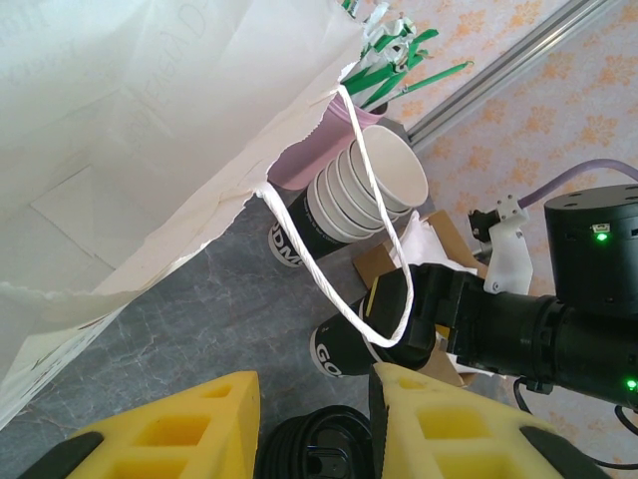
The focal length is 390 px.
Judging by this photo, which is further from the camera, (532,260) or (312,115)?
(532,260)

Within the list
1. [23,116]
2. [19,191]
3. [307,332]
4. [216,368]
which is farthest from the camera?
[307,332]

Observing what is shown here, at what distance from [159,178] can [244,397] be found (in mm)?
310

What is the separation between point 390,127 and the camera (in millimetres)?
815

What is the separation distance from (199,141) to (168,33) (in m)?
0.076

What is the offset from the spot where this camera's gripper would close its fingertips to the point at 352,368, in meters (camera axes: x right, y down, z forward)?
(0.038, 0.096, 0.306)

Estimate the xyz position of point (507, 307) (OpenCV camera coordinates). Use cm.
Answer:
(13.4, 4.6, 26.9)

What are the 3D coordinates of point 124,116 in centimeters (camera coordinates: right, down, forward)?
(-15.2, -10.0, 31.2)

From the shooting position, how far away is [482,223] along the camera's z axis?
31.4cm

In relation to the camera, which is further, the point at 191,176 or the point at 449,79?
the point at 449,79

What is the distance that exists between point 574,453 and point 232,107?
261 mm

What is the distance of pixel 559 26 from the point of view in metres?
0.663

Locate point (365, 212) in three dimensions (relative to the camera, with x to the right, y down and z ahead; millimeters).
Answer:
(47, -26, 361)

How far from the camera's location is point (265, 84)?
0.809 ft

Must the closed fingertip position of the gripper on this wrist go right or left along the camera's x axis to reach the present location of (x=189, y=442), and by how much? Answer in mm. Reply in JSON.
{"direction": "left", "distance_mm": 25}

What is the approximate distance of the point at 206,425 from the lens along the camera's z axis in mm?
70

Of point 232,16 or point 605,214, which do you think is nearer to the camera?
point 605,214

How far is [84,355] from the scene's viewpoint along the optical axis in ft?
0.985

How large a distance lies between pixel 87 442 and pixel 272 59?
0.223 meters

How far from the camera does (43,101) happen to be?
229mm

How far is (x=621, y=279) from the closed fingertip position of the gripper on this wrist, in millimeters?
186

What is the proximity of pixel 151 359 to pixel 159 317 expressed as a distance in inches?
1.46

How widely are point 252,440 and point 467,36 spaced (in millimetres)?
770

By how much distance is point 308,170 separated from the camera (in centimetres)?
49.8

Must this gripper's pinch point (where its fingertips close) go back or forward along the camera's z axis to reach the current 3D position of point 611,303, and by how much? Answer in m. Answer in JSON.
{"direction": "forward", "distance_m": 0.109}

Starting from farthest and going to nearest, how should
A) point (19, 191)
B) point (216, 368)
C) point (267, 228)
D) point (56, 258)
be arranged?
point (267, 228), point (216, 368), point (56, 258), point (19, 191)

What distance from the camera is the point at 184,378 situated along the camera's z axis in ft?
1.113
